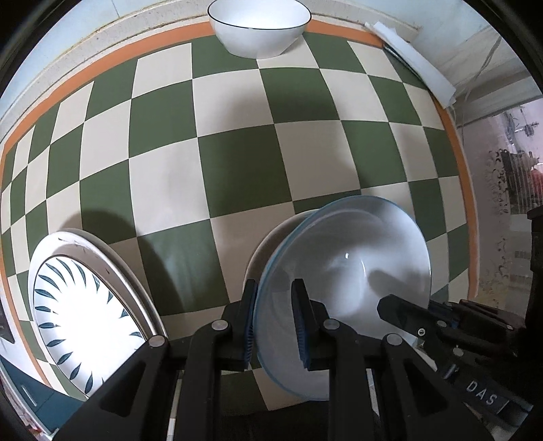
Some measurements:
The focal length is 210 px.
[request] For my depth test, please say which of the spot at pixel (435, 184) and the spot at pixel (148, 235) is the farther object. Answer in a sentence.
[reply] The spot at pixel (435, 184) sits farther back.
[request] how far apart the spot at pixel (117, 185) and the spot at pixel (170, 229)
Answer in a sentence.
[reply] It's about 7.3 centimetres.
[request] Camera-to-spot at pixel (170, 229) range? Answer in a sentence.
[reply] Its depth is about 16.5 centimetres.
[request] Is the spot at pixel (329, 114) more in the foreground than the spot at pixel (117, 185)?
[reply] No.
[request] i need the depth for the spot at pixel (234, 161)
Tell me briefly.
[reply] Estimated at 17.3 centimetres.
[request] How far does the camera sit from the spot at pixel (330, 235)? Tell me briefly.
[reply] About 13.9 centimetres.
